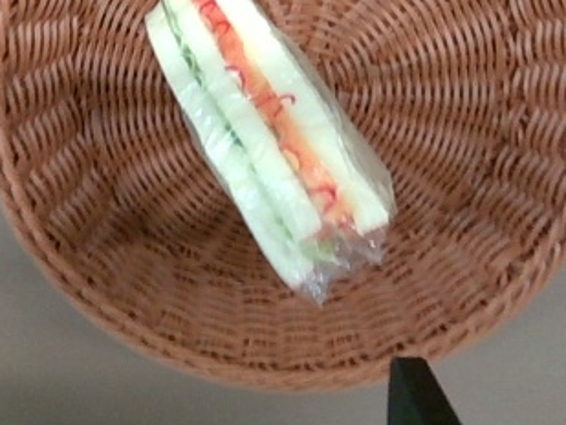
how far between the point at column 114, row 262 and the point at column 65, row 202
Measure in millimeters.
40 mm

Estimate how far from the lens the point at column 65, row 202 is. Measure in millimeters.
343 mm

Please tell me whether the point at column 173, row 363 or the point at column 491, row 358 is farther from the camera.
The point at column 491, row 358

